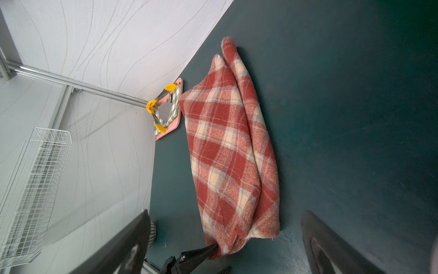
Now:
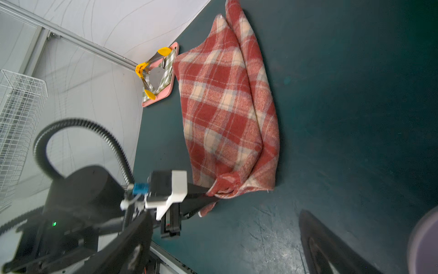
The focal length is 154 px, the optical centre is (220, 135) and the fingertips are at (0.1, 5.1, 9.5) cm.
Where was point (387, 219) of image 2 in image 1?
[408, 236]
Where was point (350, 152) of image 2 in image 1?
[355, 166]
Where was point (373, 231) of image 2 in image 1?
[397, 251]
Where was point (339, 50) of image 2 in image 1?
[327, 67]
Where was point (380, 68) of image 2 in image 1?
[369, 80]
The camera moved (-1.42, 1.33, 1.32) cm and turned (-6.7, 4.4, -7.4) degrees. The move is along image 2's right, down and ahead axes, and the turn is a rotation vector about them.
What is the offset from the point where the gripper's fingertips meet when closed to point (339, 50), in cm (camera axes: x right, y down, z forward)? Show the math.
In image 1: (327, 67)
Lens distortion: small, but non-square pixels can throw off triangulation
Depth ≈ 21.6 cm
Right of the camera ≈ 16.8 cm
Down from the camera ≈ -11.2 cm
Offset = (right, down, depth) − fingertips = (16.8, -11.2, 21.6) − (0.1, 5.1, 9.5) = (16.7, -16.3, 12.1) cm
Would closing now pinch that exact spot? no
